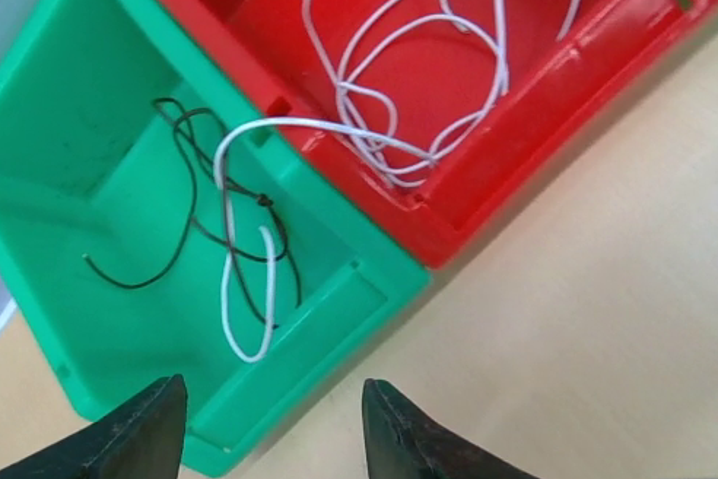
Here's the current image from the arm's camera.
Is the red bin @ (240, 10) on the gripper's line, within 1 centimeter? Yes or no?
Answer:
No
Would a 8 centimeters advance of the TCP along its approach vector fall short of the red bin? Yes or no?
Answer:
Yes
